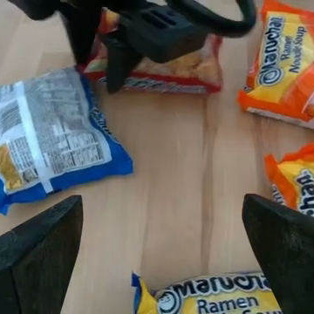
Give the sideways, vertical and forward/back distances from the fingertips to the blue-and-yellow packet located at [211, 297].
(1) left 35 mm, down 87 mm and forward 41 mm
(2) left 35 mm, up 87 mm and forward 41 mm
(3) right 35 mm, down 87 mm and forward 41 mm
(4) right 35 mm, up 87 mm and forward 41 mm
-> 3
